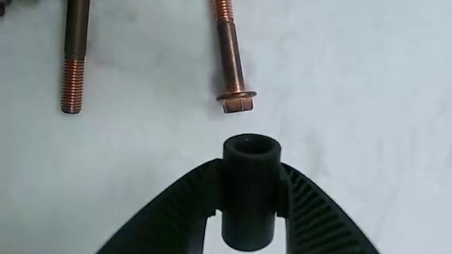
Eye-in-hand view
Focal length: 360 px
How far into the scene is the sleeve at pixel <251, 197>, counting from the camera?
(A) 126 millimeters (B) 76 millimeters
A
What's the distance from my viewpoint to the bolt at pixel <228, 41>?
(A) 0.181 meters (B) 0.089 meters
A
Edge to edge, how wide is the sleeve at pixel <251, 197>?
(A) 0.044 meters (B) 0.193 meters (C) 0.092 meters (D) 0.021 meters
D
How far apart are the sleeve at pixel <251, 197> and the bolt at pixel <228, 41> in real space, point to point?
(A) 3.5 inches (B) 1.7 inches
A
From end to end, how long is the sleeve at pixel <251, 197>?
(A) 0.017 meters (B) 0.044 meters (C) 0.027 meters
B
